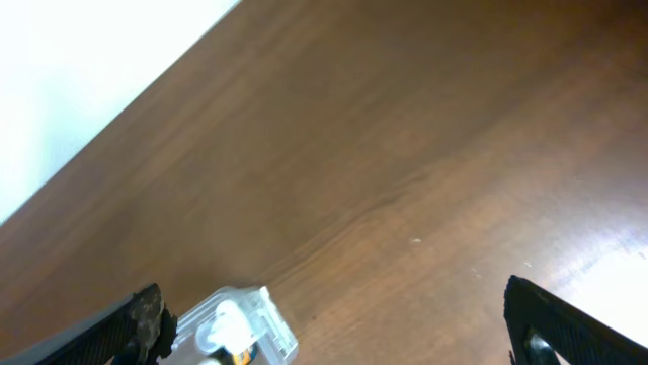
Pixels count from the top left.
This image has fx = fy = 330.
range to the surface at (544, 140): 41.3 cm.
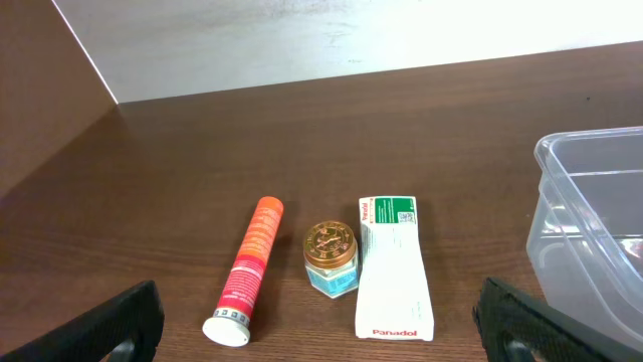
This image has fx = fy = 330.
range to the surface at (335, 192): 36.0 cm.
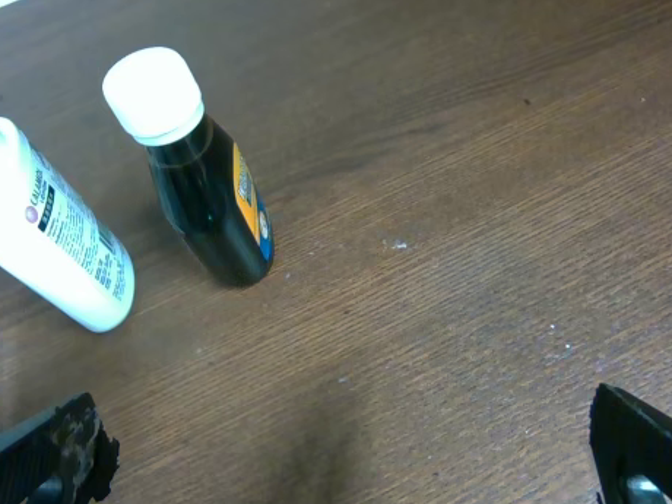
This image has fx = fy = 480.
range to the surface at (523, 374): 19.3 cm.
